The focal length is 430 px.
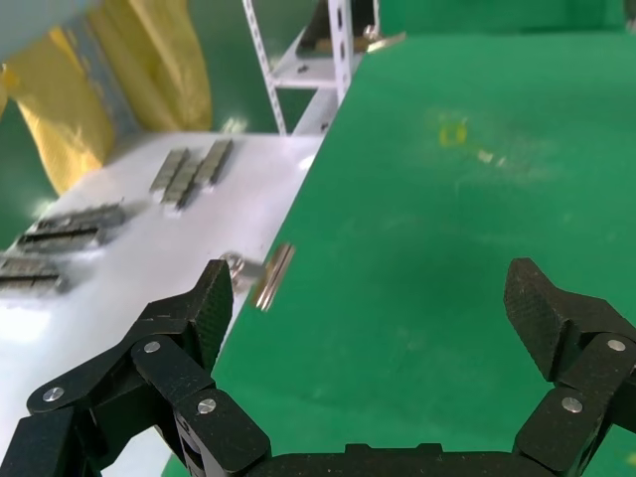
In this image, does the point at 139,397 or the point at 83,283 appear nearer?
the point at 139,397

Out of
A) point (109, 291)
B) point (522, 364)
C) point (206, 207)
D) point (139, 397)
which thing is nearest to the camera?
point (139, 397)

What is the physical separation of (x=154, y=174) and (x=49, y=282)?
2.584ft

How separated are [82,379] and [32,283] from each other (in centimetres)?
36.2

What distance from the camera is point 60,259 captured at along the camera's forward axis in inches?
16.71

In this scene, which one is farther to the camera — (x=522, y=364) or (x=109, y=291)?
(x=109, y=291)

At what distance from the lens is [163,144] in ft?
4.012

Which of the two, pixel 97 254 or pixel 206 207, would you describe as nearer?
pixel 97 254

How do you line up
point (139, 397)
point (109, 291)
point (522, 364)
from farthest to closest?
point (109, 291), point (522, 364), point (139, 397)

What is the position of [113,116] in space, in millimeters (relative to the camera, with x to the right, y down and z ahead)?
(-584, -349, 1265)

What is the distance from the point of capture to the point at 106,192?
1.119m

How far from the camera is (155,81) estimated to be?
120.8cm

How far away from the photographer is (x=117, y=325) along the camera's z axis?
14.56 inches

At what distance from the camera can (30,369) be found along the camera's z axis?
36.2cm

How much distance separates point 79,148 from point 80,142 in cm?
1.7

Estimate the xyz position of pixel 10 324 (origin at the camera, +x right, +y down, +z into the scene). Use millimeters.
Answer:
(-273, 77, 393)

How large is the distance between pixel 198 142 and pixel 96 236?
84.1 cm

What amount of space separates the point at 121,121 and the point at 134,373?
1.344m

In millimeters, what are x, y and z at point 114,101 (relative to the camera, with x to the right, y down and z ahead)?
(-570, -384, 1240)

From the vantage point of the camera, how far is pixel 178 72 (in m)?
1.135

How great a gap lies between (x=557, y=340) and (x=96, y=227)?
42.1cm

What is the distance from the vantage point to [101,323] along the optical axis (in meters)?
0.375

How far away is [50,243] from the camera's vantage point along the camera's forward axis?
16.60 inches
